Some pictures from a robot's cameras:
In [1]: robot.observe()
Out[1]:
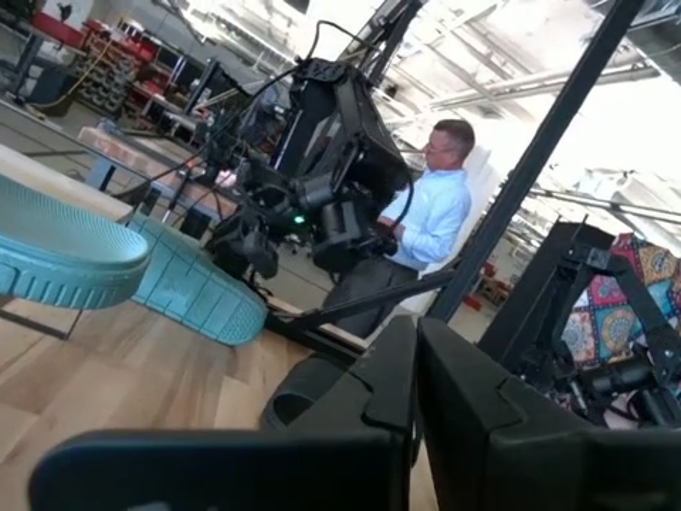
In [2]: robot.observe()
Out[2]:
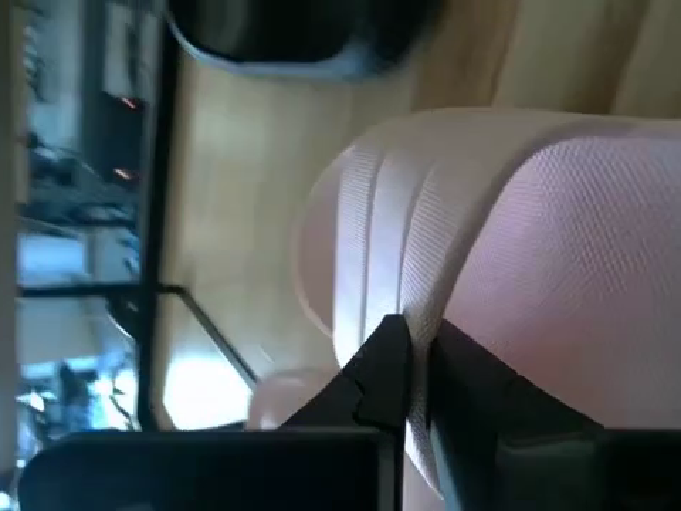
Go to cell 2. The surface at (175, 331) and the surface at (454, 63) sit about 39 cm from each other.
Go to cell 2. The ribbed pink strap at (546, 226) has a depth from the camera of 13 cm.
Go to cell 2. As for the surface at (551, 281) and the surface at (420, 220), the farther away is the surface at (551, 281).
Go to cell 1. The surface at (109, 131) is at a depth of 178 cm.
